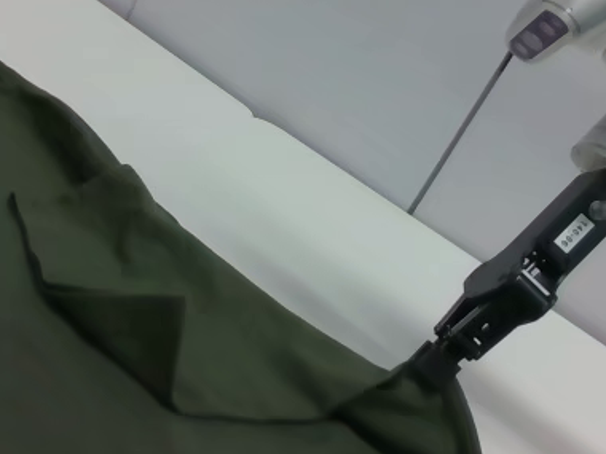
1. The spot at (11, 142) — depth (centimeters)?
roughly 62.4 centimeters
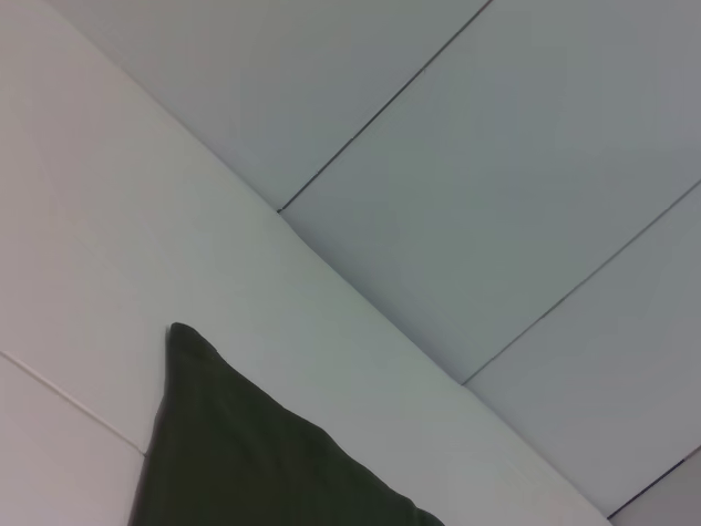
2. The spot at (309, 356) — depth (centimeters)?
roughly 61.0 centimeters
